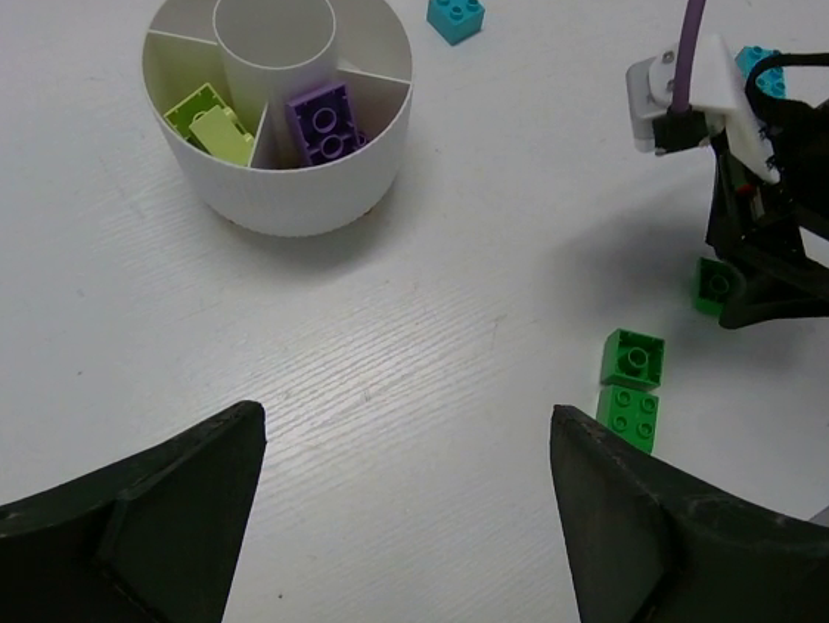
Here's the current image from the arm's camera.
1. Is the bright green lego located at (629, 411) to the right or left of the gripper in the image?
right
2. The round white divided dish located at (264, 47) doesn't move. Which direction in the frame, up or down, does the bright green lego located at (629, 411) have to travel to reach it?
up
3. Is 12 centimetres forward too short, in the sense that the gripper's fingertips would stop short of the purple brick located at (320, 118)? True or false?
true
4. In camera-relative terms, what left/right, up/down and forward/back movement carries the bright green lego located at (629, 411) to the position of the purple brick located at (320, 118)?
left 18.2 centimetres / up 16.1 centimetres / back 5.1 centimetres
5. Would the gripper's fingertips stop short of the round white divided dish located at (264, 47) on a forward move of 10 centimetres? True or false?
true
